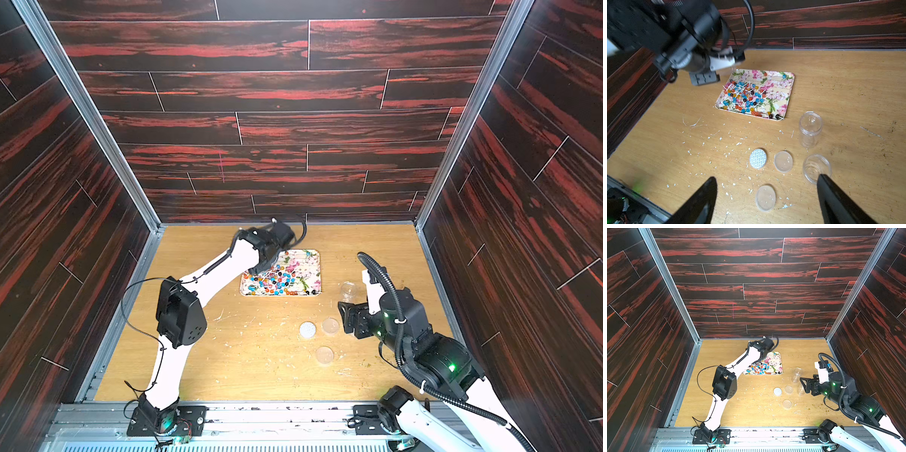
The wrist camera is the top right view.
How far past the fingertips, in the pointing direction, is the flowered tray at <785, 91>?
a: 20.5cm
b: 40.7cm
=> b
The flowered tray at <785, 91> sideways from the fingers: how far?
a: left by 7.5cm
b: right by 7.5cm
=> b
